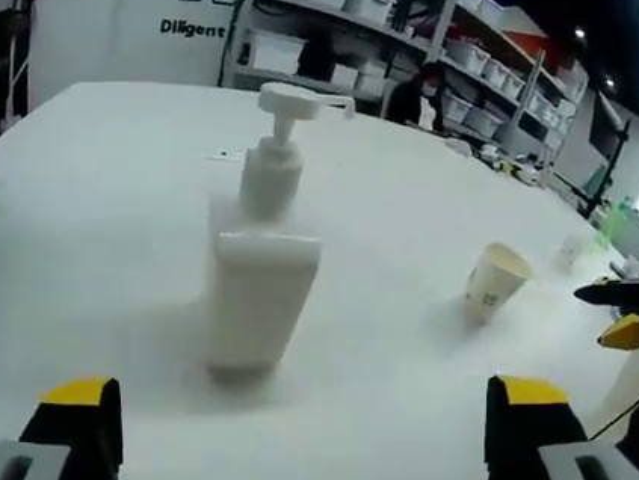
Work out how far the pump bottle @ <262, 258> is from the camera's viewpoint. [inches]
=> about 6.5in
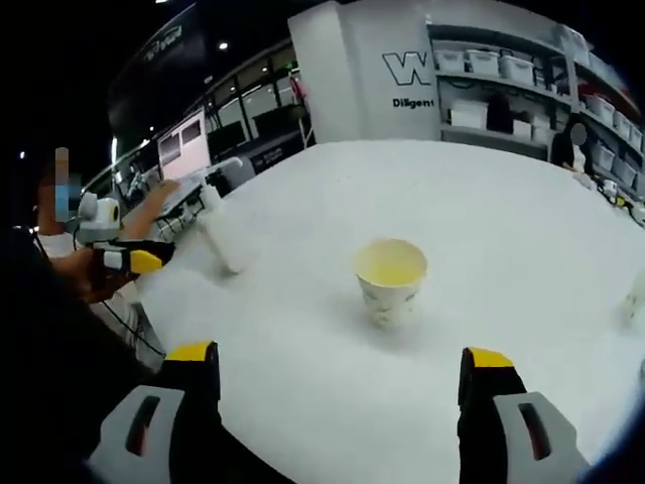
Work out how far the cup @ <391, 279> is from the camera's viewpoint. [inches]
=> about 9.2in
